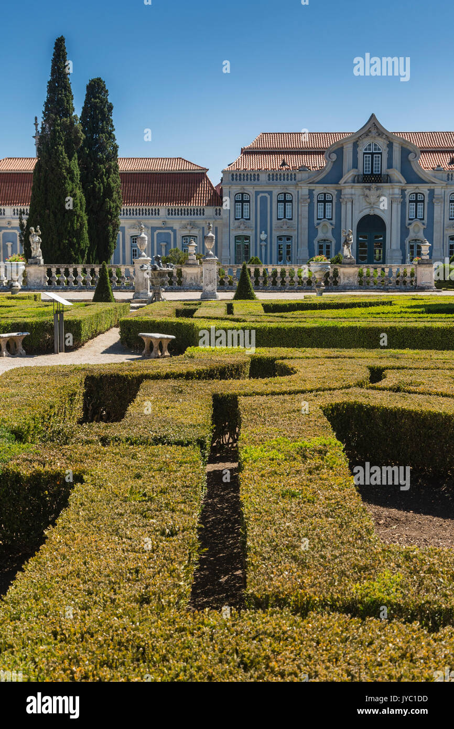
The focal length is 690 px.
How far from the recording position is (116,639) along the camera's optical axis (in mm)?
2828

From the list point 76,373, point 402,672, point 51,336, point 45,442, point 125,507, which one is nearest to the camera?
point 402,672

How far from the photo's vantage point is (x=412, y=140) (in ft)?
144

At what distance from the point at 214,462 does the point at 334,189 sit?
37.4m

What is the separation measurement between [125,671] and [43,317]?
42.6 feet

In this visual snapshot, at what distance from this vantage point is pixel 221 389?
7.19 metres

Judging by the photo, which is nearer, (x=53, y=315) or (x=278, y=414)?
(x=278, y=414)

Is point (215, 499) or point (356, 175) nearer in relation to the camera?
point (215, 499)

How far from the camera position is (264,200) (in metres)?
42.0

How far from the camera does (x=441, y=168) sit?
4138 centimetres

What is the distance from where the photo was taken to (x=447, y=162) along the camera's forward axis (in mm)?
42438

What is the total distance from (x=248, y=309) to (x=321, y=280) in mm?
12011

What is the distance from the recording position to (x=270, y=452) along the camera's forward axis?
4988 mm

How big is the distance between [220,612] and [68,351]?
11.4 m

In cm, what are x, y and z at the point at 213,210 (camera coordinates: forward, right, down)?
(4159, -81, -929)

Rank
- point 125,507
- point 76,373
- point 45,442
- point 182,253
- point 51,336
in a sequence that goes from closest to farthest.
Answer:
point 125,507 < point 45,442 < point 76,373 < point 51,336 < point 182,253

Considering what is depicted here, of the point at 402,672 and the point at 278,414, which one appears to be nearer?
the point at 402,672

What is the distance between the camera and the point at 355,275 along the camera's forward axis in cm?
2728

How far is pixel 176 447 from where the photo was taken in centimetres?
519

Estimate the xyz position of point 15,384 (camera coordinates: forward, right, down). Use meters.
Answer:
(7.32, -2.24, 0.21)

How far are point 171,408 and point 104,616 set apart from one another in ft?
11.1

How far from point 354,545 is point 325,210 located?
40.3 metres

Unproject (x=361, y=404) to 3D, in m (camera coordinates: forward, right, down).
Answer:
(6.57, 1.29, 0.38)
